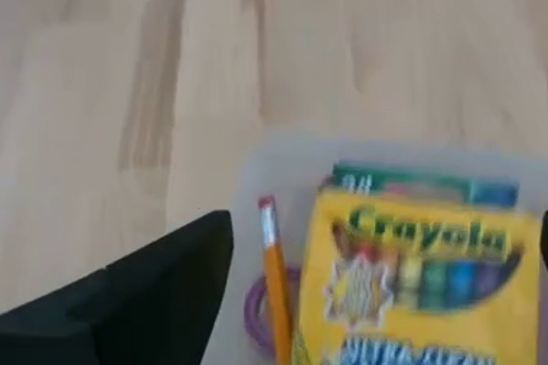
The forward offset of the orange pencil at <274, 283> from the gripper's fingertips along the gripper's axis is 4.6 cm.
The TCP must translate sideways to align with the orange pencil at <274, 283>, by 3.5 cm left.
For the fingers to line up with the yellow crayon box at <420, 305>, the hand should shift 1.3 cm right.
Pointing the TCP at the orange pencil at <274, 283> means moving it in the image down.
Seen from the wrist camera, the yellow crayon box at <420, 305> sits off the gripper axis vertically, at 3.9 cm down.
